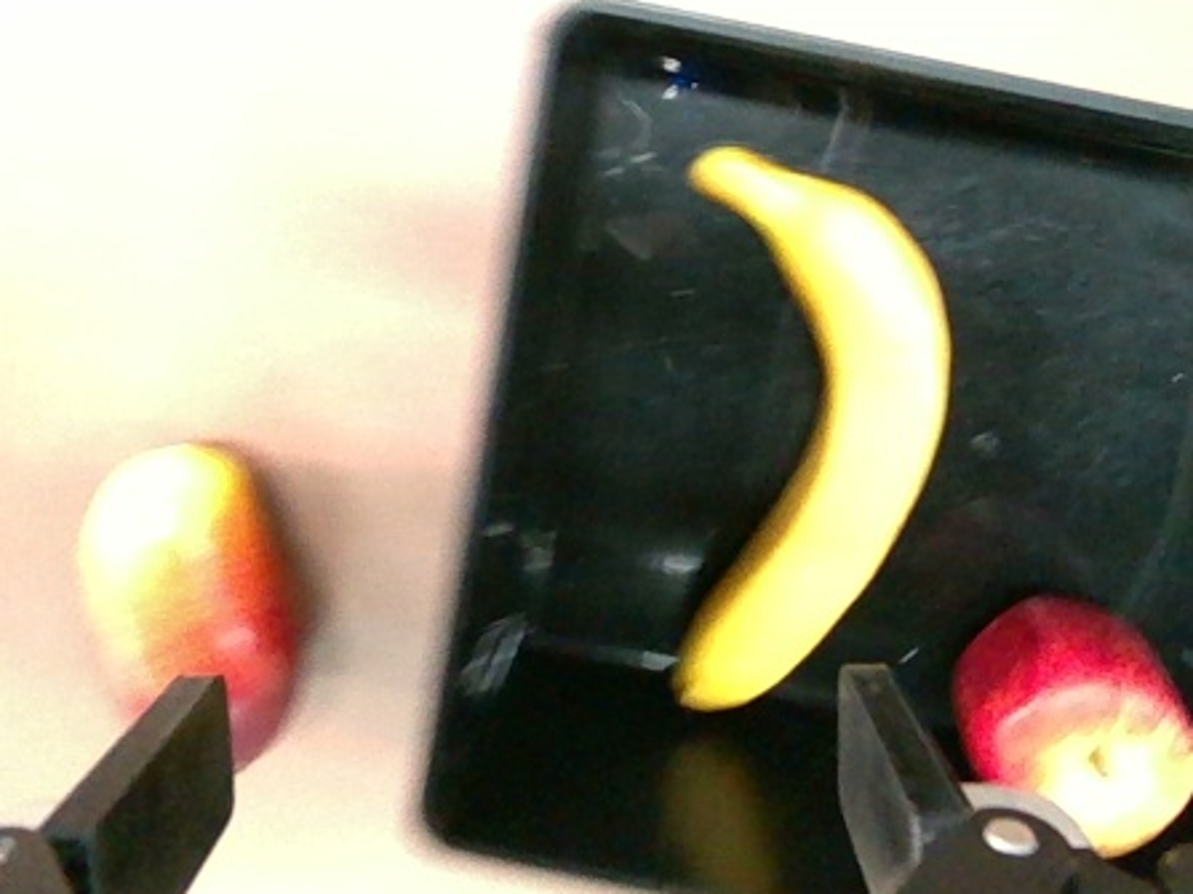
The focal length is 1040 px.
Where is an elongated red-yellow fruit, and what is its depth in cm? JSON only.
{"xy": [193, 569], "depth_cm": 35.6}
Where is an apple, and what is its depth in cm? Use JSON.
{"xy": [1079, 719], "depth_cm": 33.4}
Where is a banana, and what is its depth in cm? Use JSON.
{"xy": [842, 425], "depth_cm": 32.8}
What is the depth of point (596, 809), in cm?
33.2
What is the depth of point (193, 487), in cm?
36.1
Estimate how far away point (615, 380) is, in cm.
36.7
